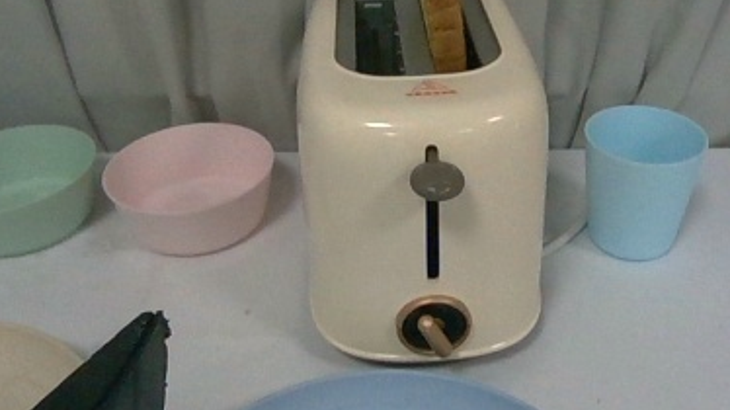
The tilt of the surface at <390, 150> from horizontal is 71 deg.
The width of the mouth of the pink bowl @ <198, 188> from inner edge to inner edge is 4.3 inches.
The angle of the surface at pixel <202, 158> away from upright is 23 deg.
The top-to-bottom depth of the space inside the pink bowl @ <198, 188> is 1.7 inches.
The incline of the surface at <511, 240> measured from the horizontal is 88 deg.
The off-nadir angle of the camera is 54 deg.
